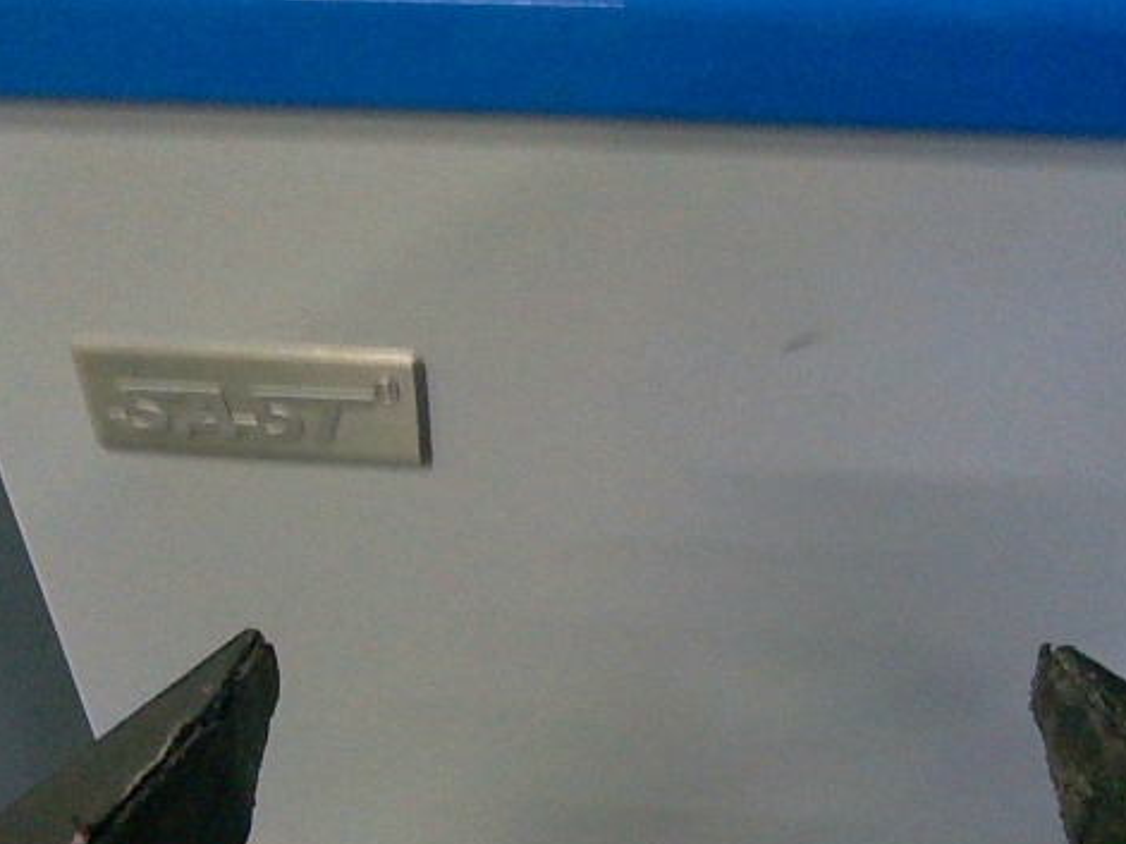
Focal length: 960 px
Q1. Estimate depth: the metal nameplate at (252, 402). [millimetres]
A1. 215

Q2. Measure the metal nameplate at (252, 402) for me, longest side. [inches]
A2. 3.2

